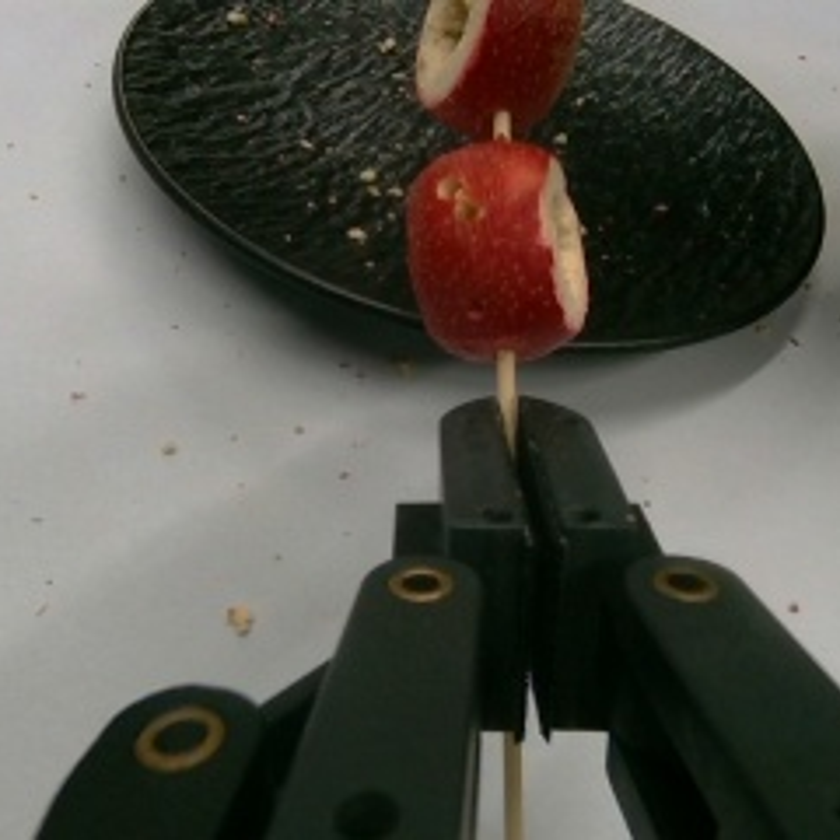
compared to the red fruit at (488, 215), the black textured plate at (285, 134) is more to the left in this shot.
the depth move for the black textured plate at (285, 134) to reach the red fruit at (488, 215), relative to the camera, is closer
